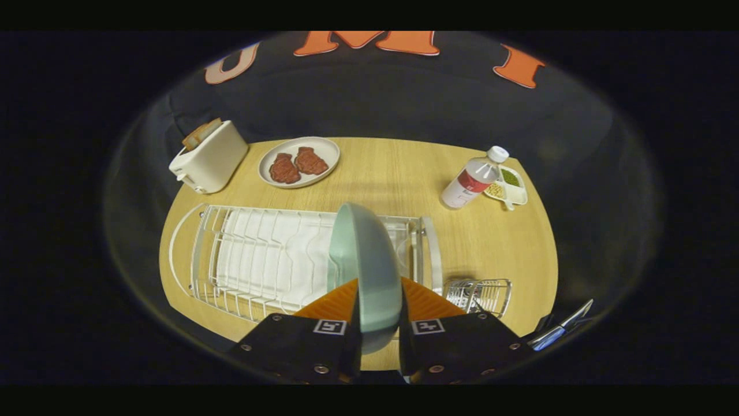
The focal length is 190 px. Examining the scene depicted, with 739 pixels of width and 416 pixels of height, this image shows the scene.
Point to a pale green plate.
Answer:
(365, 271)

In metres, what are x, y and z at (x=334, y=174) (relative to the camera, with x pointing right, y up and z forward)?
(-0.090, 0.104, 0.401)

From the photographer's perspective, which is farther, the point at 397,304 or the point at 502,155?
the point at 502,155

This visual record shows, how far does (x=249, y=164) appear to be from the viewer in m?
0.41

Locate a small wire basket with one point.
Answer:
(479, 294)

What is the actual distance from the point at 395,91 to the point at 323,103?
19.7 cm

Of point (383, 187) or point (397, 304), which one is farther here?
point (383, 187)

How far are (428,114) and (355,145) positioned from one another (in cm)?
22.7

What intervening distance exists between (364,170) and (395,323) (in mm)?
368

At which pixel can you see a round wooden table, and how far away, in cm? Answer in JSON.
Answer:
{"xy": [392, 173], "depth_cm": 40.9}

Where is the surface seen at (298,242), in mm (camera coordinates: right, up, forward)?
(-137, -55, 314)

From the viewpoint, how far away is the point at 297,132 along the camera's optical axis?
1.628ft

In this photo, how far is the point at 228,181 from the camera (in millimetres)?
378

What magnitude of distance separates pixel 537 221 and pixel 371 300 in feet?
1.70

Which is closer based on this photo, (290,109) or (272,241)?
(272,241)

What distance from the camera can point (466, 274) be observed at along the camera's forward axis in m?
0.31

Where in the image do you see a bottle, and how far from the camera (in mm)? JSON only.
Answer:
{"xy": [473, 177], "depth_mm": 267}

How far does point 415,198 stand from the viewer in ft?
1.25

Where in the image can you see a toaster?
(209, 157)

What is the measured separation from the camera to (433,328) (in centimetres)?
6.8

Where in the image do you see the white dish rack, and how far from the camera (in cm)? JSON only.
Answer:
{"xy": [260, 260], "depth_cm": 29.3}

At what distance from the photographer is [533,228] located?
14.18 inches

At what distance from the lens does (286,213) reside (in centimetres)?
33.6
